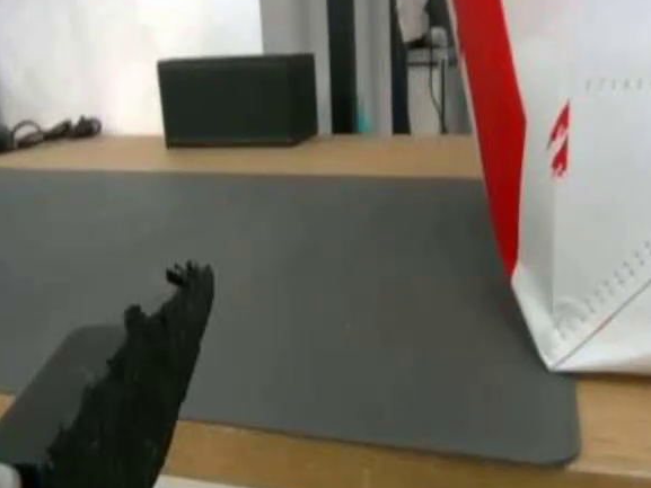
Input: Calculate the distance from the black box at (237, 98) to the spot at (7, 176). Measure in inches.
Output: 11.8 inches
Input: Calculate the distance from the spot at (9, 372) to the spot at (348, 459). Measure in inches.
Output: 8.0 inches
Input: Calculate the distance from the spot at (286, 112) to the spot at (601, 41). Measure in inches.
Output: 24.2 inches
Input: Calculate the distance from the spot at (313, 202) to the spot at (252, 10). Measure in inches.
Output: 17.9 inches
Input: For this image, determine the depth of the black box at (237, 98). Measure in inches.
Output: 32.0 inches
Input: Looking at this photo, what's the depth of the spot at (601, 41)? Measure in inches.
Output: 8.3 inches
